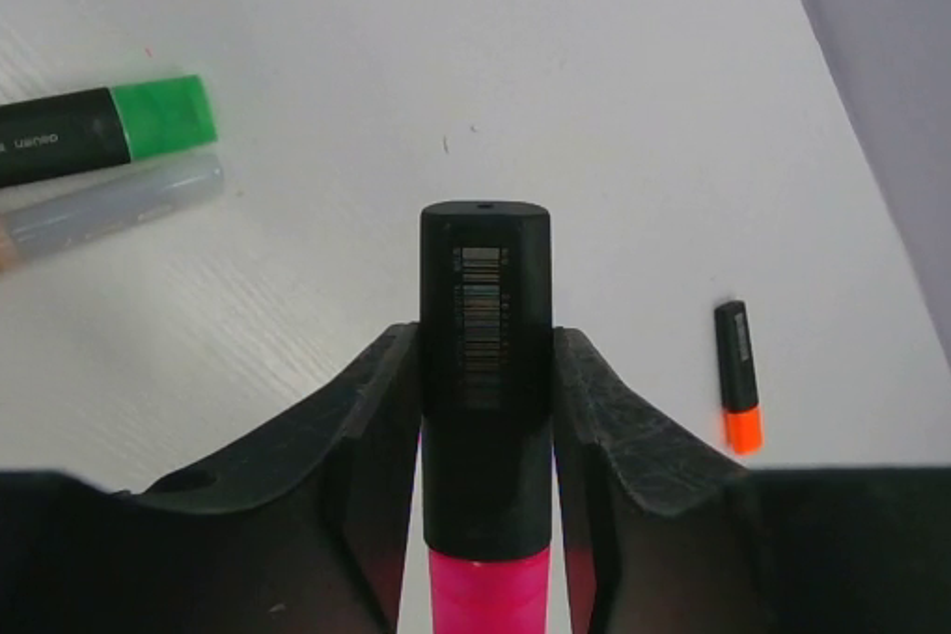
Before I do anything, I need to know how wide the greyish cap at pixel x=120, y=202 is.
0.7 inches
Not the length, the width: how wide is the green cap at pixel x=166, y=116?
1.2 inches
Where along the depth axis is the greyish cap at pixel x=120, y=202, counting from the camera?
9.9 inches
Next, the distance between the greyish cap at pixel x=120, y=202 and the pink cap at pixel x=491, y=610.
7.4 inches
